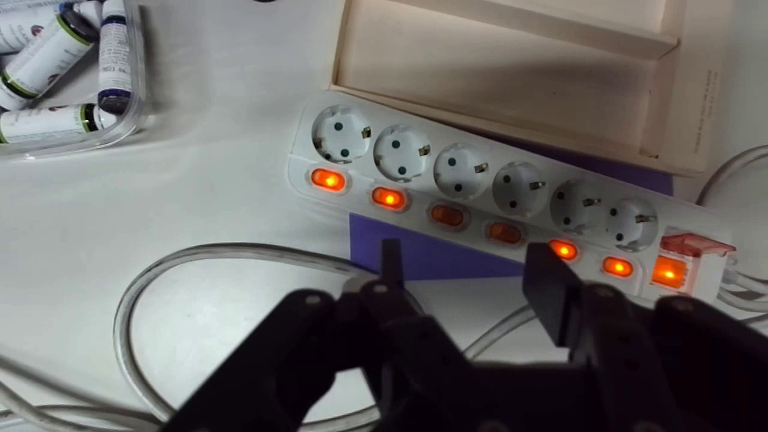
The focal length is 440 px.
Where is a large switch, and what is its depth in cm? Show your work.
Pixel: (669, 272)
Opposite edges: (654, 268), (686, 276)
Size in the image = √((686 - 654)² + (276 - 268)²) = 33 px
Real size ≈ 2.3 cm
Distance from the camera = focal length × real size / size in the image = 440 × 2.3 / 33 = 30.7 cm
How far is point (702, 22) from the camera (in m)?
0.332
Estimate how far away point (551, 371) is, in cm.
9.6
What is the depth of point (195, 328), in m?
0.320
